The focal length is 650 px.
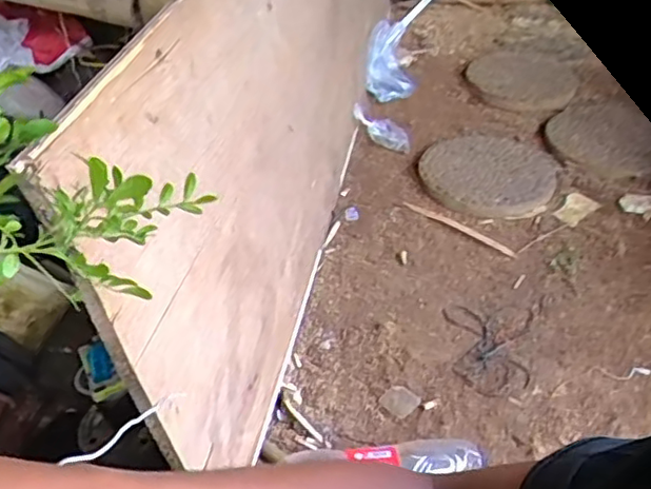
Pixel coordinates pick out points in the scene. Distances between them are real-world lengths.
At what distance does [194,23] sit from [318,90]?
0.533 m

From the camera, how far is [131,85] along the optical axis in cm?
60.8

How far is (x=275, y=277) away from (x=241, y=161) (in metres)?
0.231

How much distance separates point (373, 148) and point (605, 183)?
20.14 inches

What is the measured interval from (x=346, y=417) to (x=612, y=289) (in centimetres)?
52.8

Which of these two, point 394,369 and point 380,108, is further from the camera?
point 380,108

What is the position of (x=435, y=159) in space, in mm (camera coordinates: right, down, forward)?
(243, -187, 1442)

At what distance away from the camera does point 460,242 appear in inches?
50.00

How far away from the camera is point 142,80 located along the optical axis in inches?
24.72

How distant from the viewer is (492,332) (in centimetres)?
111.5

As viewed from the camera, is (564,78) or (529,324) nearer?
(529,324)

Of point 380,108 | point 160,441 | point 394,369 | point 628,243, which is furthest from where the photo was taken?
point 380,108

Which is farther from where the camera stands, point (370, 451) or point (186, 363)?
point (370, 451)

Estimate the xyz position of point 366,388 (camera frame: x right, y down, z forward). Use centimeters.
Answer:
(6.7, 23.7, 107.7)

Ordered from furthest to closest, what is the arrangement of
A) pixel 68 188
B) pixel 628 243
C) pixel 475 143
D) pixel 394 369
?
pixel 475 143 > pixel 628 243 > pixel 394 369 > pixel 68 188

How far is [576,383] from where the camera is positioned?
40.58 inches

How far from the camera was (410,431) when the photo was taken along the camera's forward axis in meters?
1.015

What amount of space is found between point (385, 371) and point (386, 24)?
1.085 meters

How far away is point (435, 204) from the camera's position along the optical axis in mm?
1364

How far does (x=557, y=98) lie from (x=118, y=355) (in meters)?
1.327

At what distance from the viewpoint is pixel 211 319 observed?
31.04 inches

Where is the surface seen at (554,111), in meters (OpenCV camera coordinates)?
(0.548, -0.319, 1.562)

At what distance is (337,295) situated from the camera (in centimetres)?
120.4
